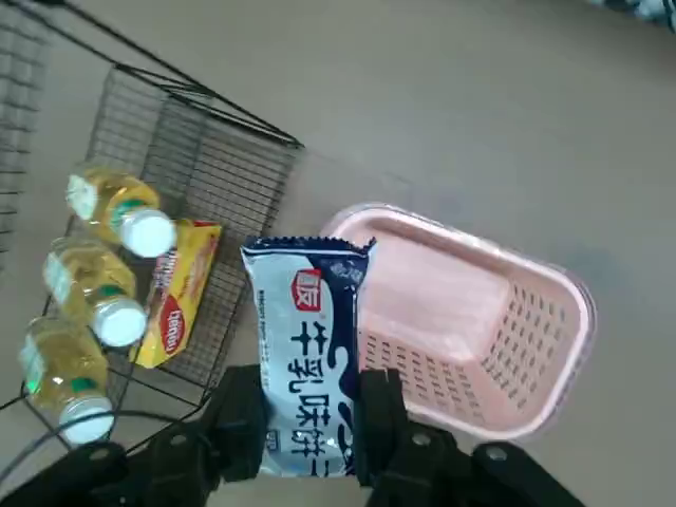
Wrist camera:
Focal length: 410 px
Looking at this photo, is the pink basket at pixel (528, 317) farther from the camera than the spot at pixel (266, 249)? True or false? true
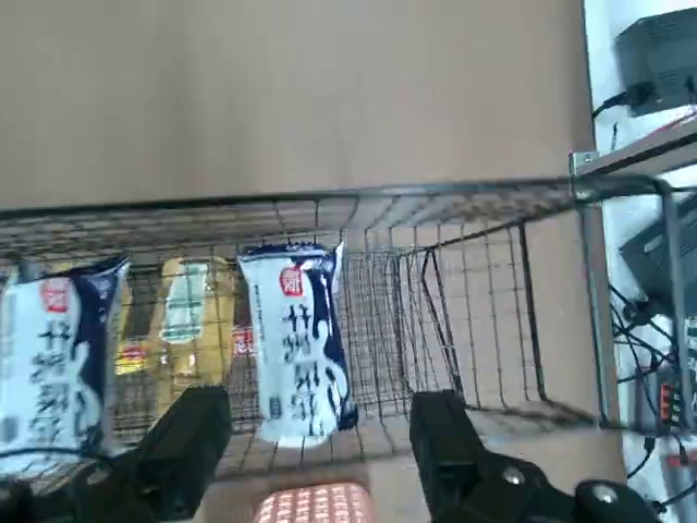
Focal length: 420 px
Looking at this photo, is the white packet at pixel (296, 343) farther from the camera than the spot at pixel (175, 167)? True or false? false
